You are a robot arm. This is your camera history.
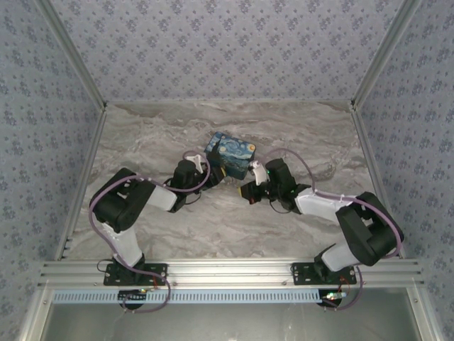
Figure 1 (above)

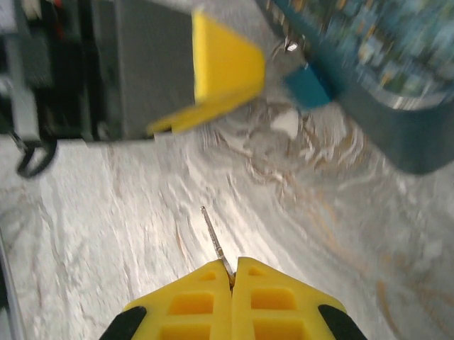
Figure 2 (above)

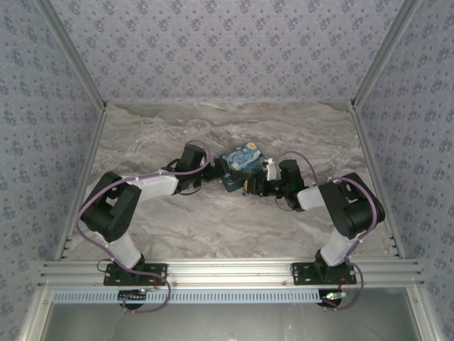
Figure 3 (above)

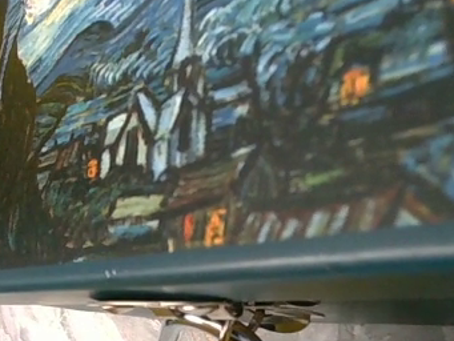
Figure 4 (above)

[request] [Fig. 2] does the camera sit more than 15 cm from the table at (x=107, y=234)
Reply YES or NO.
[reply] YES
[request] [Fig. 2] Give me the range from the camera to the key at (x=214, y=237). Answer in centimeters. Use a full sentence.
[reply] The estimated depth of the key at (x=214, y=237) from the camera is 18.1 cm.
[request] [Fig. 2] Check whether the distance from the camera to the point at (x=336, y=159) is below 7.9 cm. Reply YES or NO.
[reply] NO
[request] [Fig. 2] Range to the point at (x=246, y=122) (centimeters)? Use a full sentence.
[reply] As far as I can tell, the point at (x=246, y=122) is 20.3 cm from the camera.
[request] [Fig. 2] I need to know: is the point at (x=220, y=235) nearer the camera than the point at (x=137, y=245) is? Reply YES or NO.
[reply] YES
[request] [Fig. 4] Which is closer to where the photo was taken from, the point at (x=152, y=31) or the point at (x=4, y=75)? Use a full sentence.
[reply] Of the point at (x=152, y=31) and the point at (x=4, y=75), the one in front from the camera's view is the point at (x=152, y=31).
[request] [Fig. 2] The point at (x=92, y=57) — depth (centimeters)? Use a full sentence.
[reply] Looking through the camera, the point at (x=92, y=57) is about 12.0 cm away.
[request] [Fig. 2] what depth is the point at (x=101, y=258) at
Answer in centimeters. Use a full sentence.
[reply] The depth of the point at (x=101, y=258) is 24.2 cm.
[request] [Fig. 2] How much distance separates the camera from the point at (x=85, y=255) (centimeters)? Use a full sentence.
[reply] The point at (x=85, y=255) has a depth from the camera of 25.6 cm.
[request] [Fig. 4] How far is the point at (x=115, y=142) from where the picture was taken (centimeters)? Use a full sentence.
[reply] The distance between the lens and the point at (x=115, y=142) is 6.2 cm.
